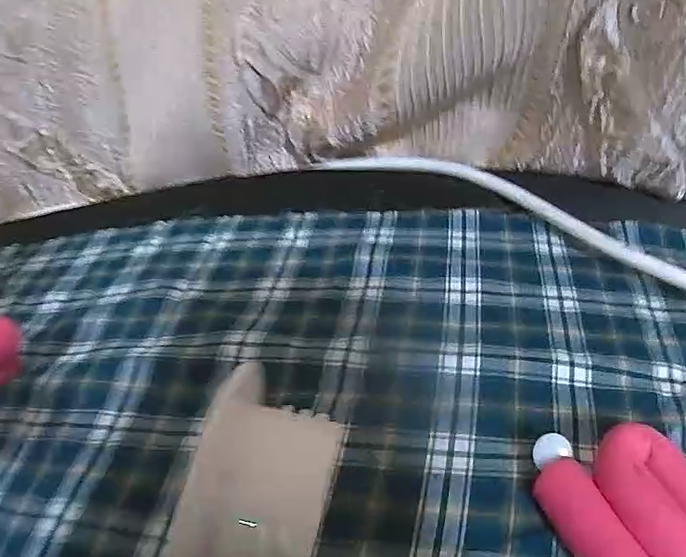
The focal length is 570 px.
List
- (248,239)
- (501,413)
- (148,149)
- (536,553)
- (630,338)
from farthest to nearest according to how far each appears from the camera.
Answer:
(148,149), (248,239), (630,338), (501,413), (536,553)

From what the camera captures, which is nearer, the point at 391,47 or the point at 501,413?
the point at 501,413

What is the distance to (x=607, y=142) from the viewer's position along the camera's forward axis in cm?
23.8

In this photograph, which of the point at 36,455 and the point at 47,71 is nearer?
the point at 36,455

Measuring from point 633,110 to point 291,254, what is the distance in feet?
0.543

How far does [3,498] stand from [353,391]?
126 millimetres

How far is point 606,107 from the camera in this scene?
0.224 m

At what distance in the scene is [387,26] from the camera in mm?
244

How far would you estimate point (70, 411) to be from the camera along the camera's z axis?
190mm

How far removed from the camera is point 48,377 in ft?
0.683

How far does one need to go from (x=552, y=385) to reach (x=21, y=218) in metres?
0.355

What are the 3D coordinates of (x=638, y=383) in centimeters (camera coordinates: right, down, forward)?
(10.1, 2.8, 17.4)

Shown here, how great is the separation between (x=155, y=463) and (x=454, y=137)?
21.2 cm

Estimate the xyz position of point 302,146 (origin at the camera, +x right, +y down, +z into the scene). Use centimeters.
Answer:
(-1.9, -7.2, 30.7)

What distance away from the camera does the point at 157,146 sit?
317 mm

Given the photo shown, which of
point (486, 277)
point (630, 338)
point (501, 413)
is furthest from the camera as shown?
point (486, 277)

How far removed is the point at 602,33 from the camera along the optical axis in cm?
19.5

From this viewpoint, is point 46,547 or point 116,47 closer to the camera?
point 46,547

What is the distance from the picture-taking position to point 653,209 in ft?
0.821

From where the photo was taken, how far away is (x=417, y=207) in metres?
0.276

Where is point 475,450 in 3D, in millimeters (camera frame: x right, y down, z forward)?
(40, 48, 159)

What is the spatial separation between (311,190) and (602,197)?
14.6cm

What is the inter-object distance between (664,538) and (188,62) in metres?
0.279
